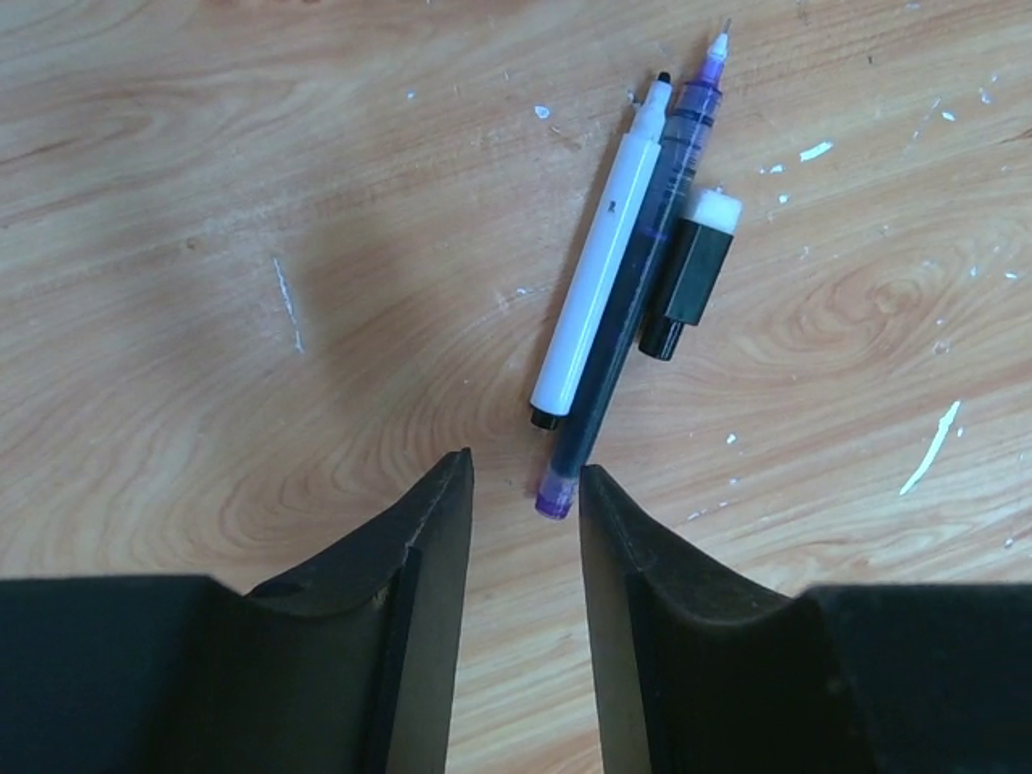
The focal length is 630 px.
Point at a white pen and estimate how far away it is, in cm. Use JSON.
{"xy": [636, 160], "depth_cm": 13.9}
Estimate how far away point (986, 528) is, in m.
0.22
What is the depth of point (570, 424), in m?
0.16
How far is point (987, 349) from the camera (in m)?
0.19
